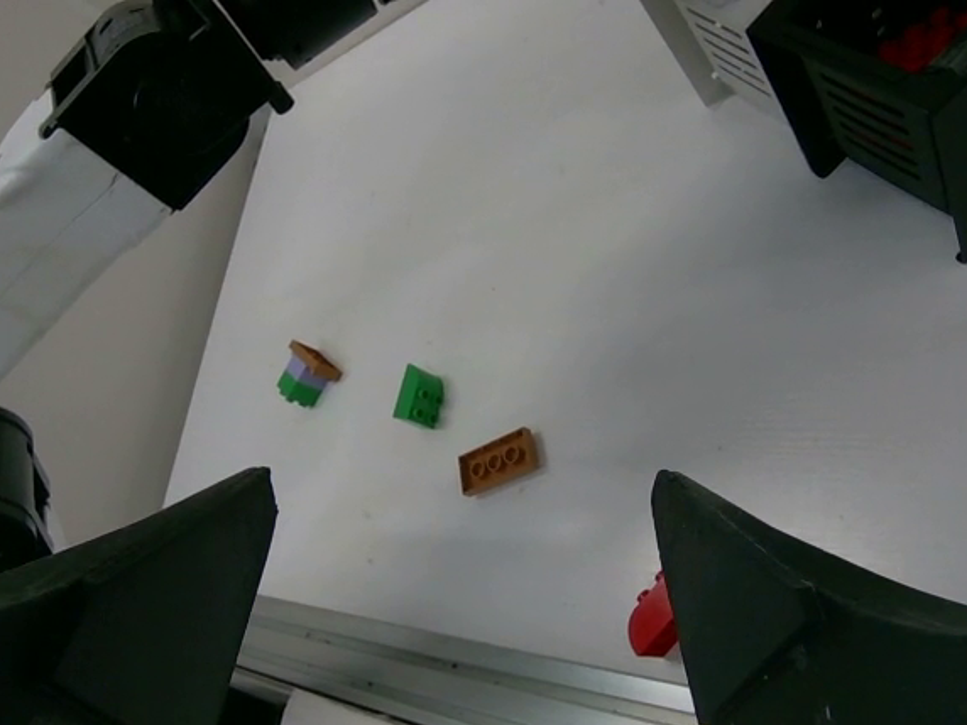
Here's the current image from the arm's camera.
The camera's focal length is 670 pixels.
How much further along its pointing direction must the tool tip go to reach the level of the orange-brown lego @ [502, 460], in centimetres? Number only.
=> 19.9
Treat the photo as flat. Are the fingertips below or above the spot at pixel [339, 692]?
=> above
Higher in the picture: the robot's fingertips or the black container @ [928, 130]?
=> the black container @ [928, 130]
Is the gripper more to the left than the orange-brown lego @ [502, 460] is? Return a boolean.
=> true
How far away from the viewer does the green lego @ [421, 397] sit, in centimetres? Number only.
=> 54.1
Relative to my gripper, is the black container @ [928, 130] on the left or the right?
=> right
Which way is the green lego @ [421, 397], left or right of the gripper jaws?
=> left
